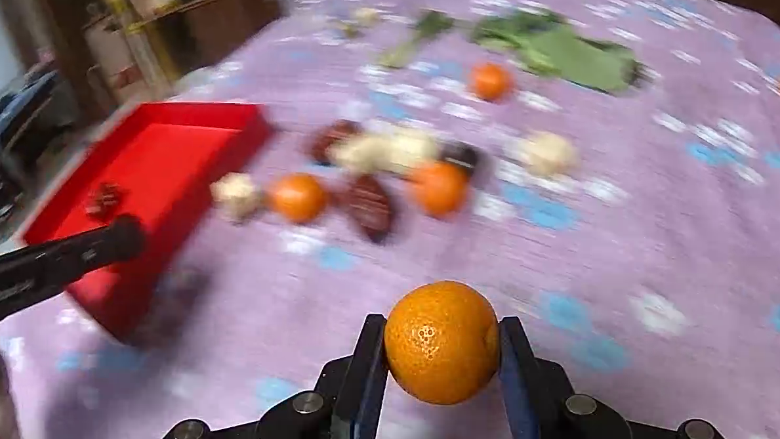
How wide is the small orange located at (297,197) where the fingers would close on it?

0.033 meters wide.

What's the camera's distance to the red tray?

Depth: 0.359 meters.

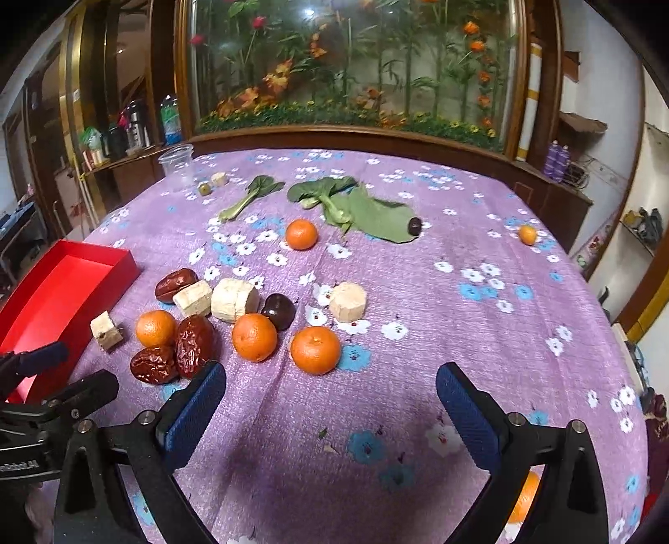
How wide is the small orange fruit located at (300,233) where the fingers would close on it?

0.034 meters wide.

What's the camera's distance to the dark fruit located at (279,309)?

Depth: 0.190 meters.

